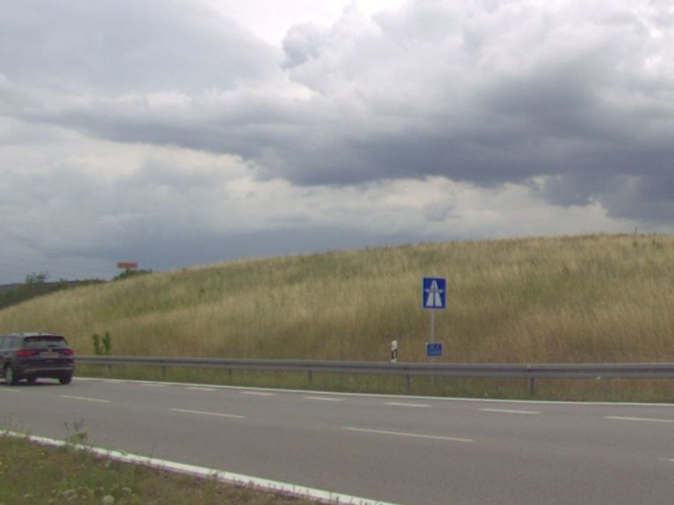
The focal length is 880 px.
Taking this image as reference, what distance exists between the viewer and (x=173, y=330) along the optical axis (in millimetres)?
44075

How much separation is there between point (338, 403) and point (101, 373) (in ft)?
53.3

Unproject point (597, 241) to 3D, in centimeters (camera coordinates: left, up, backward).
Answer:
(-1684, 81, -5536)

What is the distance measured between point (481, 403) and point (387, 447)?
26.0ft

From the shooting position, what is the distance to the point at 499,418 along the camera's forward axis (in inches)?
587

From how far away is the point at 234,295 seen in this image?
52233 millimetres

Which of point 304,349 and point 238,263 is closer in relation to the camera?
point 304,349

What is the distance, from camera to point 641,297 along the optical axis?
30.2 m

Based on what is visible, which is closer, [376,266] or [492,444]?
[492,444]

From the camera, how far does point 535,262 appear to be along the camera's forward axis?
45859mm

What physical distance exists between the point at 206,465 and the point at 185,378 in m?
19.8

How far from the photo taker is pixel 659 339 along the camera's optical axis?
23.7 m

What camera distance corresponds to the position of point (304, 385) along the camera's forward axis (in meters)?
25.2

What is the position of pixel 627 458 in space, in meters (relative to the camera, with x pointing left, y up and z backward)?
(-3.16, -2.20, -9.16)

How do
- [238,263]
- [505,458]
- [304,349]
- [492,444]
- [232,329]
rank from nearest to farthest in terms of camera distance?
[505,458] → [492,444] → [304,349] → [232,329] → [238,263]

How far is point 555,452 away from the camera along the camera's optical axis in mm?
10000

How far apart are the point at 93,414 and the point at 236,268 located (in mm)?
50858

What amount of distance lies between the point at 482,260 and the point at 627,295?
18.2 metres

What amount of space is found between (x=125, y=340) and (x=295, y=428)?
31.6 metres

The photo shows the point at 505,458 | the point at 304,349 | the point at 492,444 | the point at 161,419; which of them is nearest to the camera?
the point at 505,458

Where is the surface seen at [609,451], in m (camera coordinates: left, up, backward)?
(-3.20, -2.29, -9.89)

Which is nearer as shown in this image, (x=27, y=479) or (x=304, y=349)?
(x=27, y=479)

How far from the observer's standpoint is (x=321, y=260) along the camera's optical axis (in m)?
62.1
